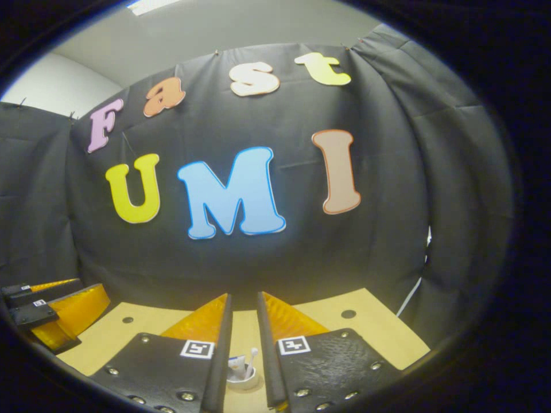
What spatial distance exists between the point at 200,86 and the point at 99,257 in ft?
3.503

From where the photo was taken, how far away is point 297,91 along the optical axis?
586mm

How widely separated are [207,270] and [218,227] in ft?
0.627

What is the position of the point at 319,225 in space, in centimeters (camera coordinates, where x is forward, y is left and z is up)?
(60.4, -14.5, -6.7)

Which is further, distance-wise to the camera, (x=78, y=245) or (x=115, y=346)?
(x=78, y=245)

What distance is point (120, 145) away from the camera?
593 millimetres

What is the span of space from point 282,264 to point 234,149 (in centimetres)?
45.8

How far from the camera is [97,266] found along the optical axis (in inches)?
24.82

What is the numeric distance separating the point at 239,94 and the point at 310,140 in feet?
1.064

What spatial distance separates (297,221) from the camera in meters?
0.596

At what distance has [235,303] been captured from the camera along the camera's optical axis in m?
0.622

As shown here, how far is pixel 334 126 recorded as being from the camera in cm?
59.4

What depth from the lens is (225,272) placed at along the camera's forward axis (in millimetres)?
607

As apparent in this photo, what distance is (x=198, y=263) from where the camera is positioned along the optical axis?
1.998 feet

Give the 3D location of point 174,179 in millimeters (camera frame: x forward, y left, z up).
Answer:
(599, 350, 120)

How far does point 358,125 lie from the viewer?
0.601m

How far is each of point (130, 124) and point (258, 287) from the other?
964mm

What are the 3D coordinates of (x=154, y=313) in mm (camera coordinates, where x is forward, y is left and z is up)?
(585, 517, -545)

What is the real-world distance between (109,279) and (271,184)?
99.5 cm
